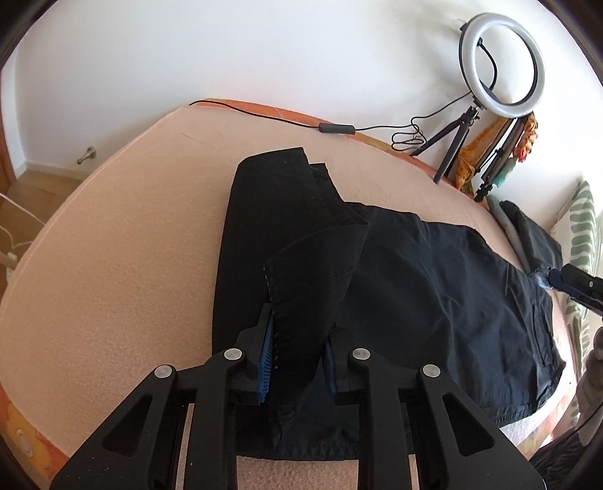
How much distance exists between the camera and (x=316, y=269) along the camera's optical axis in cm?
9.9

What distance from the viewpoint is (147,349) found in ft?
0.356

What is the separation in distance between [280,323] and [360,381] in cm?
4.4

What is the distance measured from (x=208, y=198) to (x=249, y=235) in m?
0.077

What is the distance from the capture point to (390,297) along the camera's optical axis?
0.170 m

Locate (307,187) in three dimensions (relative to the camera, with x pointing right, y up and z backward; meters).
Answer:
(0.009, 0.051, -0.184)

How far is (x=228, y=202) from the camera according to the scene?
19.0 cm

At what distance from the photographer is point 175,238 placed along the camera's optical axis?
16.6cm

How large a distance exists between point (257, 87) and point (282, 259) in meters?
0.484

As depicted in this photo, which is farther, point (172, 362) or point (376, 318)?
point (376, 318)

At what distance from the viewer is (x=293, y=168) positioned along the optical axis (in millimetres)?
199

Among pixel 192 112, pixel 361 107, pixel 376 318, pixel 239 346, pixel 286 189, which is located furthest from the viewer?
pixel 361 107

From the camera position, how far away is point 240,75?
1.278ft

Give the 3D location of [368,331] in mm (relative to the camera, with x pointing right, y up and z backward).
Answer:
(49, -57, -149)

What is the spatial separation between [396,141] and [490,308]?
390mm

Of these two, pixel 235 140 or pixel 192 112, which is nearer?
pixel 235 140

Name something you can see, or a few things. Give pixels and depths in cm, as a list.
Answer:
- peach-covered bed (113, 245): 14.4 cm

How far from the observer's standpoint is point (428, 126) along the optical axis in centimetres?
42.4
